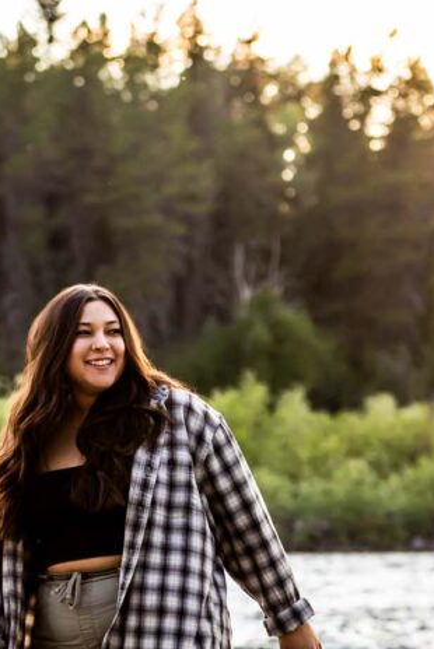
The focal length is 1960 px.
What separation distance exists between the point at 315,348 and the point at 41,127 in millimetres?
10542

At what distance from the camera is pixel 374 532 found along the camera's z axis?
37.7 m

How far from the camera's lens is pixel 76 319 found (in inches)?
188

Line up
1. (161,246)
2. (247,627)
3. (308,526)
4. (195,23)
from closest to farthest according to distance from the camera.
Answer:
1. (247,627)
2. (308,526)
3. (161,246)
4. (195,23)

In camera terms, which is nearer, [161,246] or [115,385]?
[115,385]

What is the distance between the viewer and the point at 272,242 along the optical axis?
64.2m

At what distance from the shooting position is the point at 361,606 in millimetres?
22216

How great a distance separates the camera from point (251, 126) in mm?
65229

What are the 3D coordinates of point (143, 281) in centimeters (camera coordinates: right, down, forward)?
(-219, -126, 5872)

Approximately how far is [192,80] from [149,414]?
62.9 meters

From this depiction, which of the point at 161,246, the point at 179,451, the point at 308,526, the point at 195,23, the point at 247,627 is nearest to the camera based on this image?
the point at 179,451

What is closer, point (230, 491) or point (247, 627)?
point (230, 491)

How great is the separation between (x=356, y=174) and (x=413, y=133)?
11.0 ft

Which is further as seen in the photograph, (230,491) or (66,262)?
(66,262)

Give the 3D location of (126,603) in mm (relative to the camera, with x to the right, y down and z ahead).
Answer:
(-210, 649, 4535)

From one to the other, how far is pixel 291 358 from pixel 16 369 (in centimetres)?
822

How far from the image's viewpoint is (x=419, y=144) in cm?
6594

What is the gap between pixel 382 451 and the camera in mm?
42364

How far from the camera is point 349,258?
208 ft

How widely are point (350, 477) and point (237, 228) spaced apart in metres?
25.8

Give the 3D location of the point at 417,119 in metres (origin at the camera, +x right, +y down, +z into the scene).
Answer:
(6.72, -6.83, 66.52)

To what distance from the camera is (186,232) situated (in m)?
62.5

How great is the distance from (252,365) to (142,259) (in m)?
5.06
